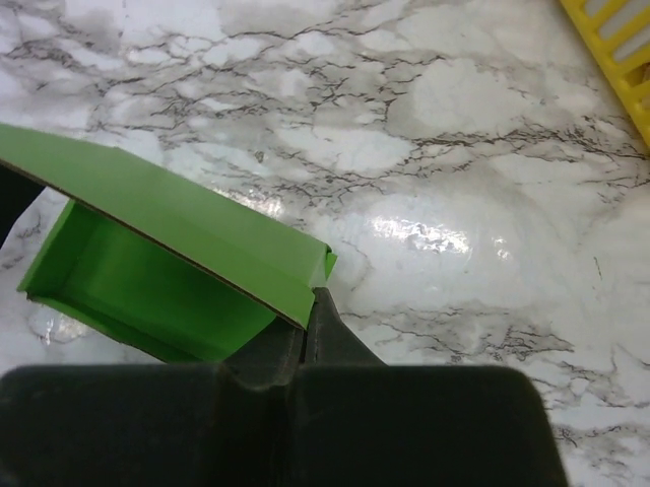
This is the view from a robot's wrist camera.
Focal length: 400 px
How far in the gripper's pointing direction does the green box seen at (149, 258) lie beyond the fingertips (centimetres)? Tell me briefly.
Approx. 5.0 cm.
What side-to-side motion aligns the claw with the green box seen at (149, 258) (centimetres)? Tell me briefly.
About 8.7 cm to the left.
